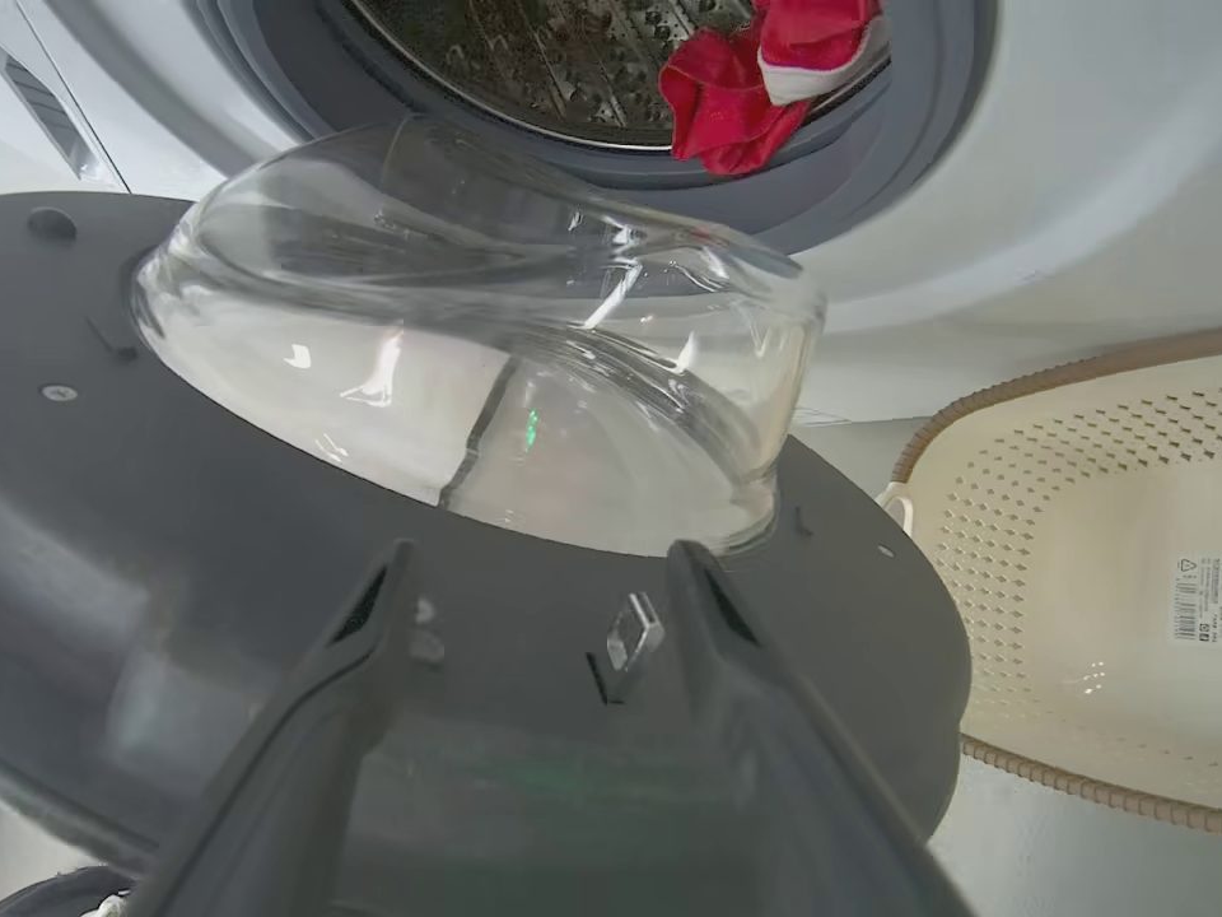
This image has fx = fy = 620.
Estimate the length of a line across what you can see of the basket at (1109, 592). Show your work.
Actual span ~ 24.1 cm
Opposite edges: (1109, 353), (1109, 805)
Span in pixels = 805 - 353 = 452 px
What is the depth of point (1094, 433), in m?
0.375
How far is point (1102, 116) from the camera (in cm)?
19.6
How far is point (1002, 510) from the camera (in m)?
0.411
